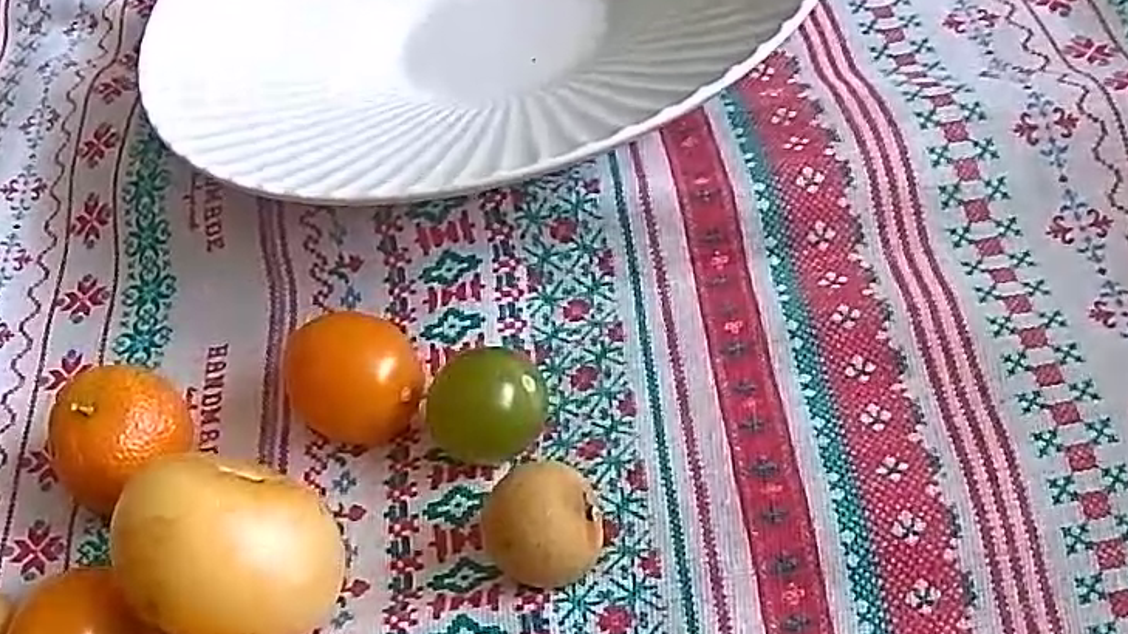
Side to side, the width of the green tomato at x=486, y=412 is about 0.03 metres.
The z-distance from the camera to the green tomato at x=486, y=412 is 0.25 metres.
